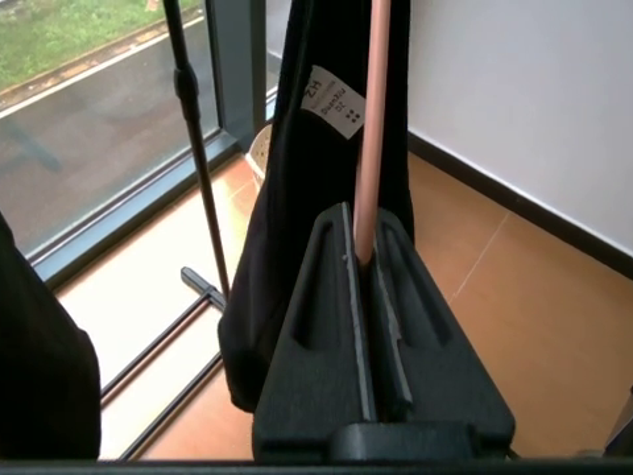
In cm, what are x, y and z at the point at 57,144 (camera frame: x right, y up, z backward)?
(-70.5, 25.3, -116.5)

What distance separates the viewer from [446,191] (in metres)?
1.620

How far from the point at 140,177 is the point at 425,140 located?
105.3 cm

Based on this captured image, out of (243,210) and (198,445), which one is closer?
(198,445)

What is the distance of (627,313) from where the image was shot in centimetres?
136.9

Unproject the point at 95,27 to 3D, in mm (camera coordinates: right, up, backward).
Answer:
(-547, 522, -1057)

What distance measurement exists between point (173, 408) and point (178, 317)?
0.828 feet

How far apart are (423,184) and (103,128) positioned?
1.108 m

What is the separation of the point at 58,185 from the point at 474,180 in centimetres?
139.9

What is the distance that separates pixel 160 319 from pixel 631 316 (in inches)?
58.67

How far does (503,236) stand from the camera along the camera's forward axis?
151.5 centimetres

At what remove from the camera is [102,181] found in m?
1.352

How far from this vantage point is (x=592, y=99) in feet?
3.952

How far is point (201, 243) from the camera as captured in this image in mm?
1406

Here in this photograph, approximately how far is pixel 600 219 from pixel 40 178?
1.737m

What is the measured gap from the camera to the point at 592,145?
4.205ft

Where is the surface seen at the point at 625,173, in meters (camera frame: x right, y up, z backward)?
(0.938, 0.194, -1.263)

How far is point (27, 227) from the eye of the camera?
1.241 m

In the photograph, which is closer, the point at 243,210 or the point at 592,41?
the point at 592,41

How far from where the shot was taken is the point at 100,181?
1347 mm
